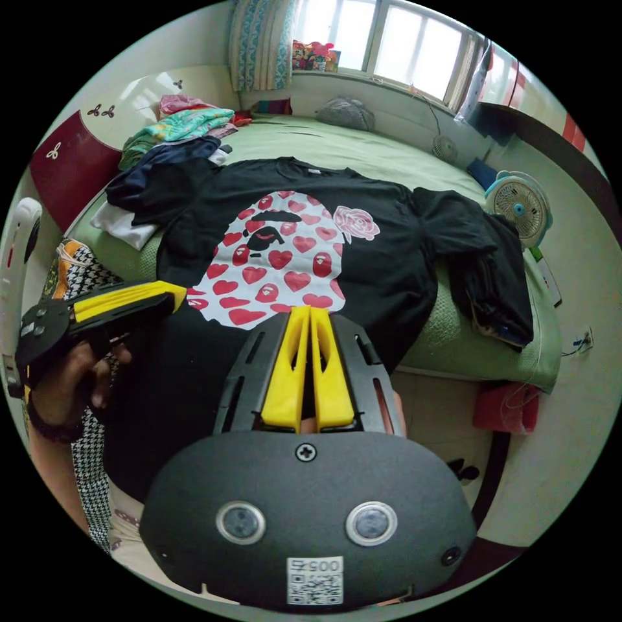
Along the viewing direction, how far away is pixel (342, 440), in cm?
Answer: 4.8 centimetres.
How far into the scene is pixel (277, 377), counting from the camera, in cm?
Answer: 7.3 centimetres.
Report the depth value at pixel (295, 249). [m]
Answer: 0.279 metres.
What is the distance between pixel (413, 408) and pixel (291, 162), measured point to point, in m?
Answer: 0.969 metres.
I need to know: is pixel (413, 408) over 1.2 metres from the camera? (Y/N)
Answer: N.
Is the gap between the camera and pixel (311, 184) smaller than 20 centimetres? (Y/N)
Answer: N.
